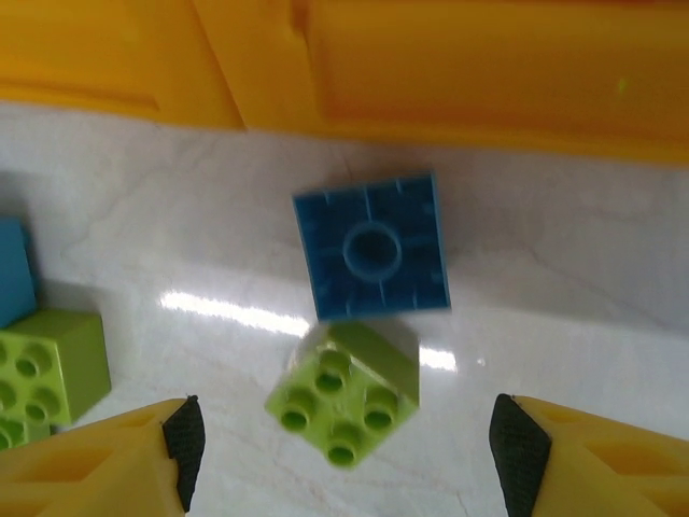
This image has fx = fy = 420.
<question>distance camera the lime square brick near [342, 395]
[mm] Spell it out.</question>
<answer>One hundred nine millimetres.</answer>
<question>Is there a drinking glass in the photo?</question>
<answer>No, there is no drinking glass in the photo.</answer>
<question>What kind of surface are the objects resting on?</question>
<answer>A shiny, pale, marble-like surface</answer>
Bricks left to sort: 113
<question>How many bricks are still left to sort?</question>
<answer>There are 113 bricks left to sort.</answer>
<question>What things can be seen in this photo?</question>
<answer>Blue and lime green toy bricks, orange-yellow plastic, gripper fingers</answer>
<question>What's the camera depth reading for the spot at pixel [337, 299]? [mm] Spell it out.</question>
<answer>One hundred three millimetres.</answer>
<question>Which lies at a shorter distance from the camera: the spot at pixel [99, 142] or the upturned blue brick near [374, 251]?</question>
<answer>The upturned blue brick near [374, 251].</answer>
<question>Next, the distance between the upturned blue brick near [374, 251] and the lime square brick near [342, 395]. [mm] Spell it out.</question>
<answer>Thirty-nine millimetres.</answer>
